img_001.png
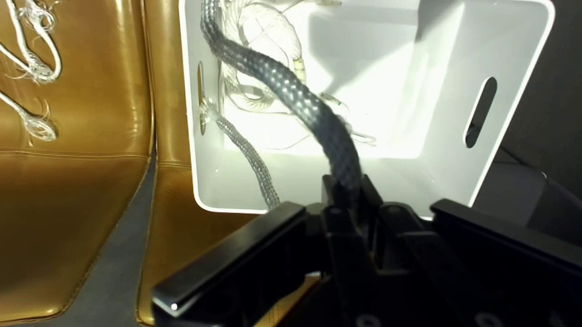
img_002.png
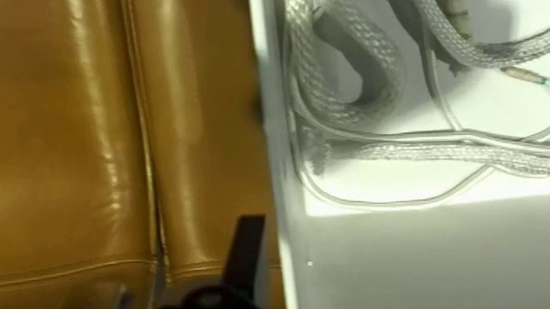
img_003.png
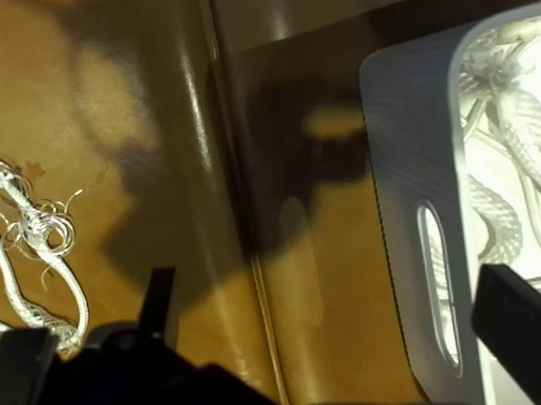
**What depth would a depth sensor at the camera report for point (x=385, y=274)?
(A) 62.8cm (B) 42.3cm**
B

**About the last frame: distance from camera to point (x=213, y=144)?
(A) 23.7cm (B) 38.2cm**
B

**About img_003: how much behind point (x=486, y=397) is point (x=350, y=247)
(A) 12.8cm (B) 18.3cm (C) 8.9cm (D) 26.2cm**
A

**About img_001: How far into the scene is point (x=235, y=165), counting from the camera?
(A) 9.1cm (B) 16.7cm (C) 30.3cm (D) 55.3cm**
D

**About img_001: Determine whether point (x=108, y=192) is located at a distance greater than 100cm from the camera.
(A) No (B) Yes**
A

